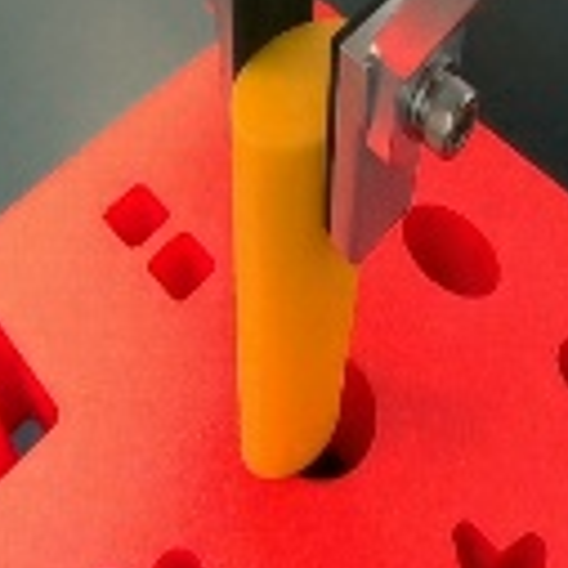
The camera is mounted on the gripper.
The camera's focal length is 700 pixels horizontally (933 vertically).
The distance between the camera and the point at <172, 440> comes out to 20.9 cm.
Going straight from the point at <33, 292> to the point at <172, 440> covers 6.5 cm.
In camera coordinates, the point at <33, 292> has a depth of 23.4 cm.
The distance between the camera and the point at <114, 230> comes out to 25.6 cm.
Looking at the point at <127, 418> and the point at <60, 225>, what sits nearer the lens is the point at <127, 418>.
The camera is separated from the point at <29, 257> by 24.1 cm.
